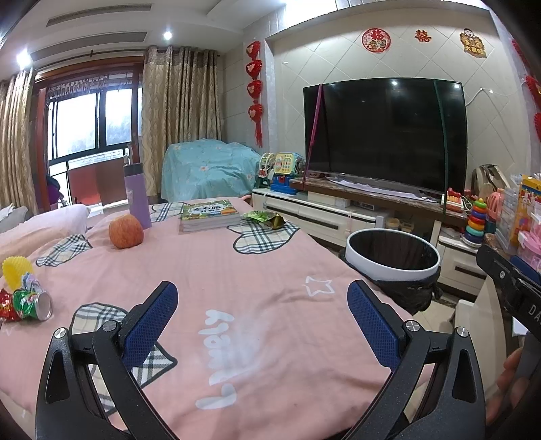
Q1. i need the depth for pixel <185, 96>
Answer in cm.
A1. 214.0 cm.

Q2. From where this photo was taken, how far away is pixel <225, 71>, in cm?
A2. 233.1 cm.

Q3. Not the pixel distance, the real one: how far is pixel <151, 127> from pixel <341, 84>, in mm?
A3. 2042 mm.

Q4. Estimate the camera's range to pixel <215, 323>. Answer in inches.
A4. 9.2 in.

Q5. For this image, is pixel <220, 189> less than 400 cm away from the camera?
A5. Yes.

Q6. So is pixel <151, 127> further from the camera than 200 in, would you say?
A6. No.

